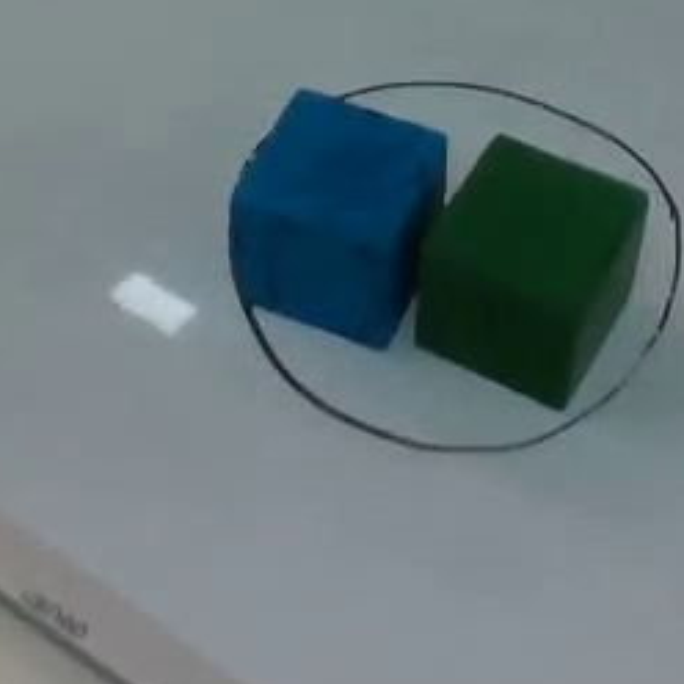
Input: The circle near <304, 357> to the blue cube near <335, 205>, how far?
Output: Approximately 55 millimetres.
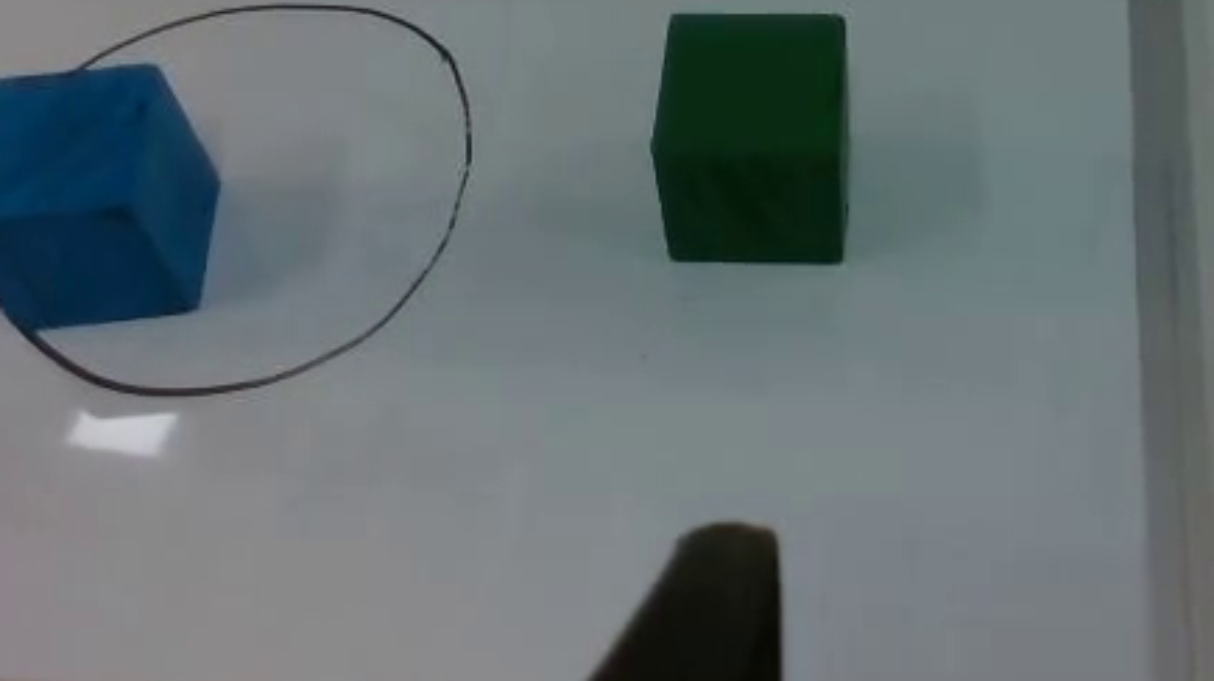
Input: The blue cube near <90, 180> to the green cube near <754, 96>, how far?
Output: Approximately 171 millimetres.
